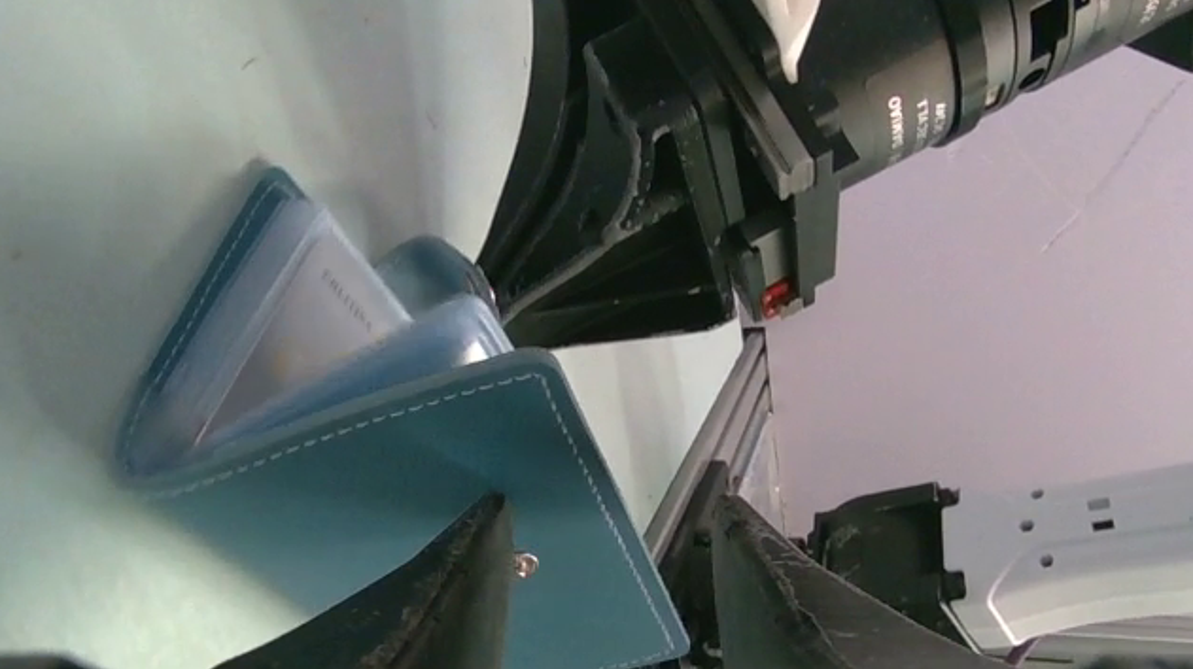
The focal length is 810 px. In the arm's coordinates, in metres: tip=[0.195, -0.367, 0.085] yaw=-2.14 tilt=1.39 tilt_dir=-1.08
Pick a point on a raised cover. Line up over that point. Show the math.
Raised cover: at (418, 479)
Going straight down, the gripper lands at: (595, 511)
Offset right in the image ≈ -0.020 m
Offset up in the image ≈ 0.005 m
Image right, in the arm's axes = (cos(yaw), sin(yaw)) = (cos(-2.14), sin(-2.14)) = (-0.539, -0.842)
Image up, in the arm's axes = (-sin(yaw), cos(yaw)) = (0.842, -0.539)
Move = offset right × image right + offset up × image up = -0.020 × (-0.539, -0.842) + 0.005 × (0.842, -0.539) = (0.015, 0.014) m
Target = tip + move = (0.195, -0.367) + (0.015, 0.014) = (0.210, -0.353) m
Length of the move = √(0.015² + 0.014²) = 0.021 m
Already lined up (within 0.02 m)? 0.021 ≥ 0.02, so no
